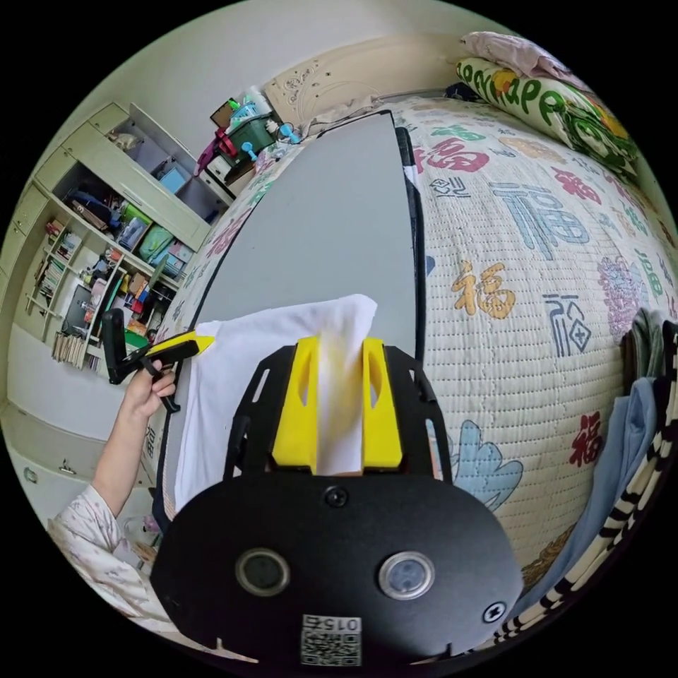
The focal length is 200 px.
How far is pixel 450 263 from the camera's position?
0.643ft

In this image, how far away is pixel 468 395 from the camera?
0.151 m

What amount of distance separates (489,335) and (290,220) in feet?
1.297

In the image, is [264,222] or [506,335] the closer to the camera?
[506,335]

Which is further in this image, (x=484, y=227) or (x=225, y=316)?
(x=225, y=316)

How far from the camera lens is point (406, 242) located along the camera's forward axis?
0.216 metres

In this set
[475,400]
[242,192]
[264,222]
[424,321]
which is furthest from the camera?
[242,192]

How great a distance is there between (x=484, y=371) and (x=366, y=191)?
13.08 inches

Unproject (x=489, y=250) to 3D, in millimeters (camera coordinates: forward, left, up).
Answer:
(180, -174, 110)

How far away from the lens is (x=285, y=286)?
282mm

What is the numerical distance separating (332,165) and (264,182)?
47.9cm

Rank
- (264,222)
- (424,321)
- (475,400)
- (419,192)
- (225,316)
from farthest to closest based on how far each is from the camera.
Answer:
(264,222), (225,316), (419,192), (424,321), (475,400)

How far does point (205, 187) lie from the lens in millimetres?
1731

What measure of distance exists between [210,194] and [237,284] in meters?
2.809

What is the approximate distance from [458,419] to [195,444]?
36.9 centimetres

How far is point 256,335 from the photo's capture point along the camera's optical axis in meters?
0.250

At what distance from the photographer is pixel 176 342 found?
28.2 cm

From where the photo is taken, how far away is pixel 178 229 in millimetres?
1616

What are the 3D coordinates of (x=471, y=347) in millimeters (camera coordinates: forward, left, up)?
(162, -121, -2)

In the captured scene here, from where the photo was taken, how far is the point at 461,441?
141mm

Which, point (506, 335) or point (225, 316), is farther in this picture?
point (225, 316)

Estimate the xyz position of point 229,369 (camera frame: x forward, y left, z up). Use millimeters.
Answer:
(257, 156, -34)

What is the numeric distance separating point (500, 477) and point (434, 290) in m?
0.191
